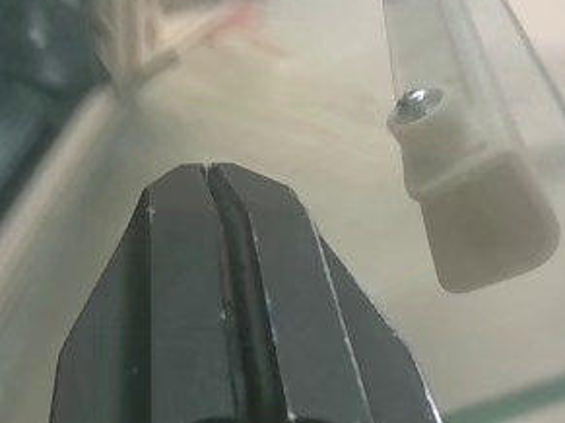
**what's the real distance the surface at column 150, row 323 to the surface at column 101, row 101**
27 centimetres.

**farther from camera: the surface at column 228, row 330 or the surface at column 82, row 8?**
The surface at column 82, row 8.

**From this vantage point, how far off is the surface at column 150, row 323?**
7 centimetres.

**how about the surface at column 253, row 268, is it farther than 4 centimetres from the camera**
Yes.

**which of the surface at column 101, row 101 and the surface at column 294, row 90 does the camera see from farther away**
The surface at column 294, row 90.

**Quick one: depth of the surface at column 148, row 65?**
37 centimetres.

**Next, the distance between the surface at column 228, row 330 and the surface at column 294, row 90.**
35 centimetres.

